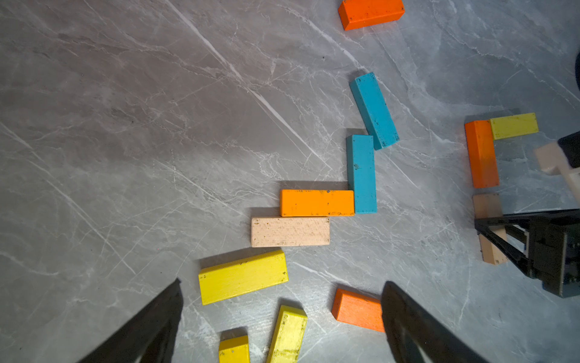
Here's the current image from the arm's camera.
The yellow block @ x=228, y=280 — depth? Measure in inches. Around 8.0 inches
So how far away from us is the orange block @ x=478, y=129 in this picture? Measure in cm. Around 28.5 centimetres
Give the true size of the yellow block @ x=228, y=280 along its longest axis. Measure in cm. Around 8.7 centimetres
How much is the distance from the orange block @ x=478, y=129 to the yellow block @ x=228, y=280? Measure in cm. Around 37.5 centimetres
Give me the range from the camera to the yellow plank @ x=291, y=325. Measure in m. Around 0.213 metres
